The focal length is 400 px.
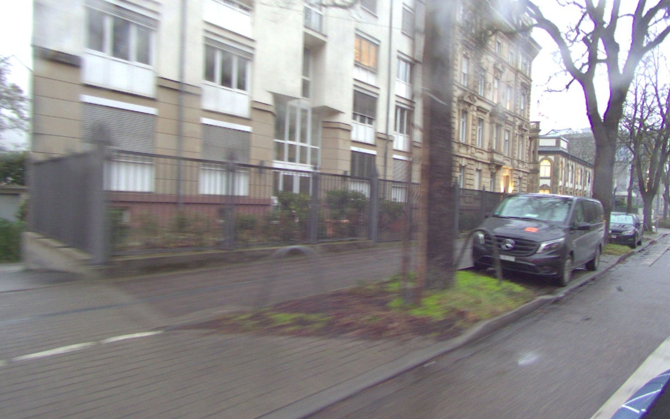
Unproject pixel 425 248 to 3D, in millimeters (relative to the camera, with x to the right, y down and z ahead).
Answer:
(1358, 568, 6076)

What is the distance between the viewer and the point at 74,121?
35.7 ft

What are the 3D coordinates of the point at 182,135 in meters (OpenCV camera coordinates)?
(-5.16, -2.39, 13.20)

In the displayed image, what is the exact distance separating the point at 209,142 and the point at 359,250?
7050mm

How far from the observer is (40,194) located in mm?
9304

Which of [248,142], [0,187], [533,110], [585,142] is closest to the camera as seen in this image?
[248,142]

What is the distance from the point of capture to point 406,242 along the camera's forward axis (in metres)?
5.41

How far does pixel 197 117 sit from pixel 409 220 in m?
10.6

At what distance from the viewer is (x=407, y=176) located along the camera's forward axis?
5349 mm

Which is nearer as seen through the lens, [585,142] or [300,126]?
[300,126]

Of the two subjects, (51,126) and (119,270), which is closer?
(119,270)

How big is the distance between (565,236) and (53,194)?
10.8 meters

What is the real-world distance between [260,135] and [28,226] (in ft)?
27.1

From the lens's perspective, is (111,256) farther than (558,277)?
No

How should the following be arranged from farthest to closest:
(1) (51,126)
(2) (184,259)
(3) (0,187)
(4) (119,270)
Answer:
(3) (0,187) → (1) (51,126) → (2) (184,259) → (4) (119,270)

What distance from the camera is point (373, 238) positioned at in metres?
11.7

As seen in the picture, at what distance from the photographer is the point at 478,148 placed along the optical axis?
102 ft

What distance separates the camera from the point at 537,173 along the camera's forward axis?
49076mm

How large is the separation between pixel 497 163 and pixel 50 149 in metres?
30.9

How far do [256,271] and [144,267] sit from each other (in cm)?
193

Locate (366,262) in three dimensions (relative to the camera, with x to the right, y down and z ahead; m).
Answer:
(0.67, 1.11, 8.62)

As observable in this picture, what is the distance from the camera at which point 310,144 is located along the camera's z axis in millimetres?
18503

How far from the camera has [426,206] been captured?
17.3ft
